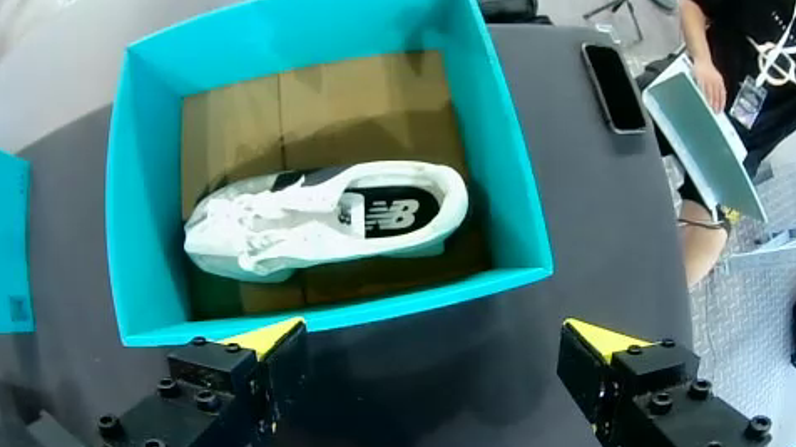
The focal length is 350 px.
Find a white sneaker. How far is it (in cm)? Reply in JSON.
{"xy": [320, 218], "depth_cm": 27.7}
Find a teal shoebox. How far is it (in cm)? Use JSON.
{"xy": [146, 206], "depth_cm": 27.2}
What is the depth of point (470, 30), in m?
0.317
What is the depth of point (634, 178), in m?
0.450
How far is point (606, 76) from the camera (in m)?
0.475
